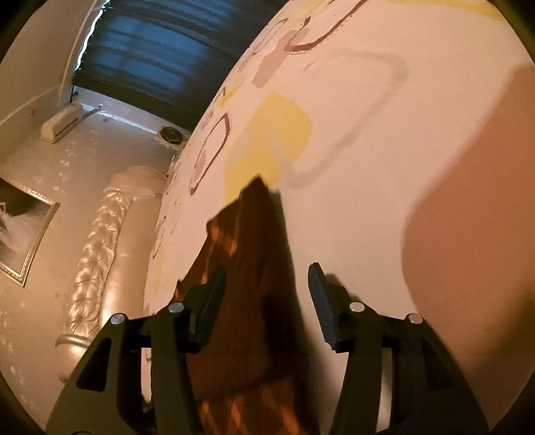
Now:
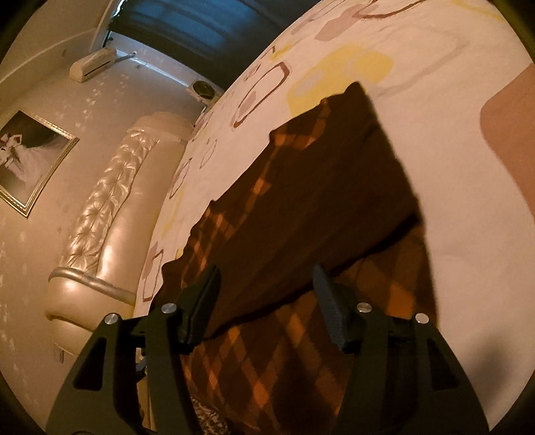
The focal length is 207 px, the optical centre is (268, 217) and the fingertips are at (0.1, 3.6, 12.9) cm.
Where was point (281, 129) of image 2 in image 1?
[214, 221]
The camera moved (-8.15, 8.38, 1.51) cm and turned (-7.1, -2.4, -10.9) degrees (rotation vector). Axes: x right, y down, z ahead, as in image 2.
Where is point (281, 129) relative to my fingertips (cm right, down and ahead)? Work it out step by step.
Match in image 1: (214, 221)
Lens distortion: too large to triangulate
Estimated depth ≈ 28.9 cm
Right of the camera ≈ 1.9 cm
Down from the camera ≈ -13.1 cm
Offset = (right, down, depth) - fingertips = (1.9, -13.1, 28.9) - (0.1, 3.6, 12.9) = (1.8, -16.7, 16.0) cm
Is that point where the fingertips would close? no
